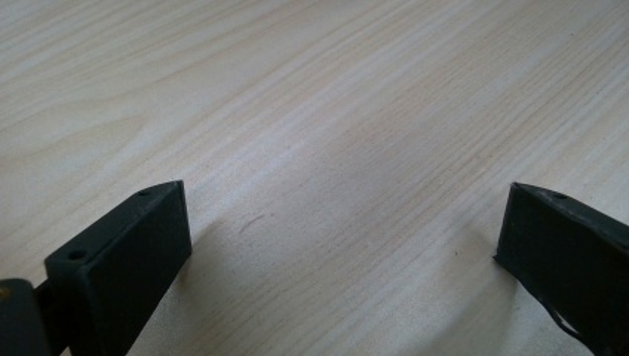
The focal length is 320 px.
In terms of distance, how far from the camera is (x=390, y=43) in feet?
0.443

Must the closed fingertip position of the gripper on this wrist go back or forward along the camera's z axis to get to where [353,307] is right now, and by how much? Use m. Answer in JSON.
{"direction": "back", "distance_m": 0.022}

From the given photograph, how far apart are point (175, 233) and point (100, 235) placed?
2.0 cm

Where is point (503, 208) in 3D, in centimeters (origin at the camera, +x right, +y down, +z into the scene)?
(6.1, 1.0, 10.3)

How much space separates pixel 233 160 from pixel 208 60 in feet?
0.164

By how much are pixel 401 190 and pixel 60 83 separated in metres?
0.139

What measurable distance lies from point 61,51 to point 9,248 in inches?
3.35

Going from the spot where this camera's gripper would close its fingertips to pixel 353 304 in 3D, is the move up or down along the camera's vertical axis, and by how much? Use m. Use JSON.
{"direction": "down", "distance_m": 0.028}

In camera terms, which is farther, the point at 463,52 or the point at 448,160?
the point at 463,52

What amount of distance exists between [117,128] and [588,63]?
0.186 m

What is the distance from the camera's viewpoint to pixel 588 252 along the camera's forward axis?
0.062 meters

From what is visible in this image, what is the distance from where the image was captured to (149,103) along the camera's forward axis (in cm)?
12.4

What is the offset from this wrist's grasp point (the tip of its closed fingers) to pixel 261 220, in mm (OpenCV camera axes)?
(-26, 6, -11)

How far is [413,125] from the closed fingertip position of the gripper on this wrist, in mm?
38

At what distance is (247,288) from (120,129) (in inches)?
3.00

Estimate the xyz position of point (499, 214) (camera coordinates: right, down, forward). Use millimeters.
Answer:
(59, 11, 102)

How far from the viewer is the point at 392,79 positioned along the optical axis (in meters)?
0.127

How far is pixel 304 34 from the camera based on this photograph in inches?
5.43

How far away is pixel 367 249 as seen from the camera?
0.098m

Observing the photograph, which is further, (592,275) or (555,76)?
(555,76)

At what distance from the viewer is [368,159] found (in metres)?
0.111

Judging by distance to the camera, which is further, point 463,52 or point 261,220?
point 463,52

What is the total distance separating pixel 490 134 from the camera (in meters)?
0.115

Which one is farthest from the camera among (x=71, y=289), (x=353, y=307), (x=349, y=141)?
(x=349, y=141)

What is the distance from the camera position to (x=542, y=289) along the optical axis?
7.3 centimetres

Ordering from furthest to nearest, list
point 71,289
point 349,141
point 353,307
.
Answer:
point 349,141 > point 353,307 > point 71,289

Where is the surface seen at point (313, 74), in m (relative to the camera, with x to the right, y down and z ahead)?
(0.000, -0.041, 0.128)
